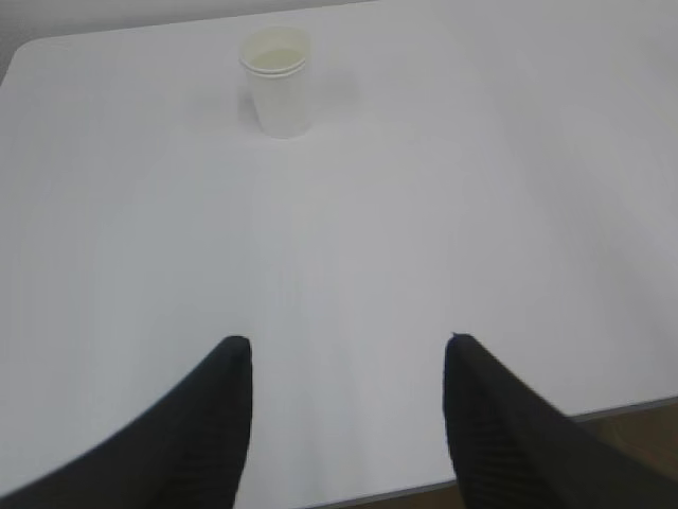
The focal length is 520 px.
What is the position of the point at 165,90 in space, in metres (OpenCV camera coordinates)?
(-0.194, -0.164, 0.585)

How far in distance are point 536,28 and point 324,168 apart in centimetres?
33.9

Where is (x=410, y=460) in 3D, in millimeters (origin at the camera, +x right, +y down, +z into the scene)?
(45, 142, 333)

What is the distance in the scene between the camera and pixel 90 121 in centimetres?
55.5

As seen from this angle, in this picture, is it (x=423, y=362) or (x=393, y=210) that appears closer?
(x=423, y=362)

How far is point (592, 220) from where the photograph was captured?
44.9 cm

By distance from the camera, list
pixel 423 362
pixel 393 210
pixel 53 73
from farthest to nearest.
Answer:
pixel 53 73 → pixel 393 210 → pixel 423 362

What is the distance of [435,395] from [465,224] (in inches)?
6.20

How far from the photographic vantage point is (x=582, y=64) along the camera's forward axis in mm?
586

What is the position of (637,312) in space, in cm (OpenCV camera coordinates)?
(22.2, 5.6, 39.1)

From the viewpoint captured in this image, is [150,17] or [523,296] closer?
[523,296]

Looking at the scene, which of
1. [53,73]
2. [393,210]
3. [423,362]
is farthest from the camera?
[53,73]

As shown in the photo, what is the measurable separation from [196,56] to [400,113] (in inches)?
10.28

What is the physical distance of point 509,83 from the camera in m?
0.57

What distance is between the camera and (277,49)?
1.660 ft

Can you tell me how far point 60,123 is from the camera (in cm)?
55.5

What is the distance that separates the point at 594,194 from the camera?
46.7 cm

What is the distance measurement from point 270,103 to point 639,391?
1.248 feet

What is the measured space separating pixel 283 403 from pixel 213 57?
17.06 inches

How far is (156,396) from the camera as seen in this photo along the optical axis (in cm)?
36.7

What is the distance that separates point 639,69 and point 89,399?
24.33 inches

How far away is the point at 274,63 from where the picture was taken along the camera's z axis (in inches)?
19.70

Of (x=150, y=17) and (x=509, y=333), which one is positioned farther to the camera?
(x=150, y=17)
